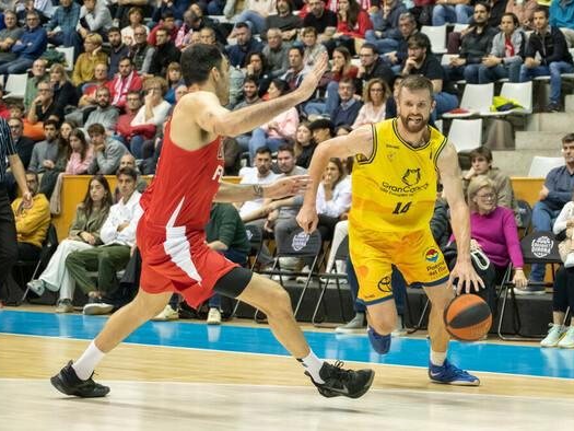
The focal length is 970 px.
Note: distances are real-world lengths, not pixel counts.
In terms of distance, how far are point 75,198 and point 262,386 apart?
7.21m

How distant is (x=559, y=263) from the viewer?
27.4 feet

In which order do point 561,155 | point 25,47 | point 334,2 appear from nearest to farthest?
point 561,155
point 334,2
point 25,47

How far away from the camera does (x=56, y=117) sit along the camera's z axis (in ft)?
44.0

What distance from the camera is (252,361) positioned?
256 inches

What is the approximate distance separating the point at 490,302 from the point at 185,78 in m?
4.29

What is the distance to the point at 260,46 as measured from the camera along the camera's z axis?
14.0 meters

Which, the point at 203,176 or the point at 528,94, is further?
the point at 528,94

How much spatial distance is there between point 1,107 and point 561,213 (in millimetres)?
9300

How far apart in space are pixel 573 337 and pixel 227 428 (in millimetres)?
4636

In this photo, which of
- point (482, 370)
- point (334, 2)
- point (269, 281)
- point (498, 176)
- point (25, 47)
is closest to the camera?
point (269, 281)

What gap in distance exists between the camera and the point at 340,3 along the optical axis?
13537 mm

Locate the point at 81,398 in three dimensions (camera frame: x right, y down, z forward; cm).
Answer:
(-100, 89, 475)

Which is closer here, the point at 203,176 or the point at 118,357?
the point at 203,176

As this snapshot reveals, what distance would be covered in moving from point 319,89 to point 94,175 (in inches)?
124

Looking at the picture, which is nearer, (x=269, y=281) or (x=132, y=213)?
(x=269, y=281)

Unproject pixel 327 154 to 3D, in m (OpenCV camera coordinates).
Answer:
(0.23, -0.34, 5.43)

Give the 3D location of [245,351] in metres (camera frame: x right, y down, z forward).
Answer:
(-0.30, 1.00, 7.13)

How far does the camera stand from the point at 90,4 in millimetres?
16615

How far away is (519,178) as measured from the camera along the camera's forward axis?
31.2 feet

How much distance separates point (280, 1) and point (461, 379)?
32.1 feet

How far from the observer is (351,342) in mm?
7880

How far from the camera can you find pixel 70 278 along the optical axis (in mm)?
10701
